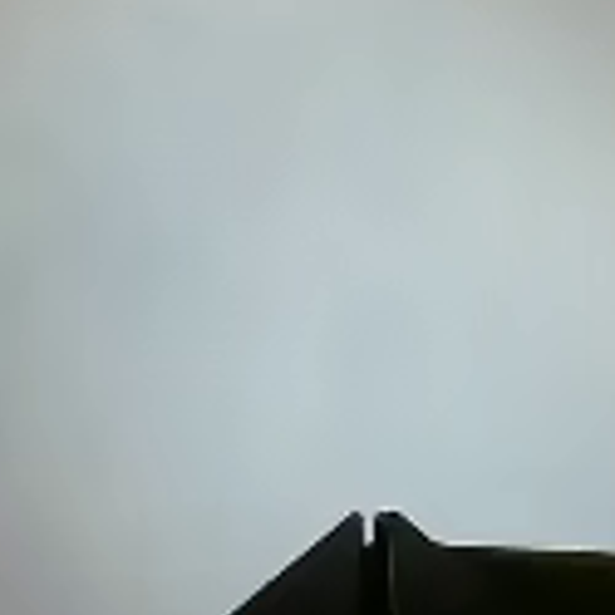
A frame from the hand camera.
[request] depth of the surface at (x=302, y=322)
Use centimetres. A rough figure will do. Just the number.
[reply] 28
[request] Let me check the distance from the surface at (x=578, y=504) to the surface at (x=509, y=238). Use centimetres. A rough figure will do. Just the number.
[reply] 6
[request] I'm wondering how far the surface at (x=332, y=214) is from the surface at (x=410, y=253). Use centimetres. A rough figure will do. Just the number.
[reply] 2
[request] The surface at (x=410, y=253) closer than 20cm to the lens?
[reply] No
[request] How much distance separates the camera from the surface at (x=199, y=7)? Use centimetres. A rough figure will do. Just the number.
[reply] 29
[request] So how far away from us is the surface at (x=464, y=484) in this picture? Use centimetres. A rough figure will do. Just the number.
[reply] 28
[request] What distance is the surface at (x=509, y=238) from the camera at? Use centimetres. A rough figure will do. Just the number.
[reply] 28
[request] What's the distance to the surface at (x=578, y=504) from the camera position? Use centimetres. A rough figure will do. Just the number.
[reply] 28
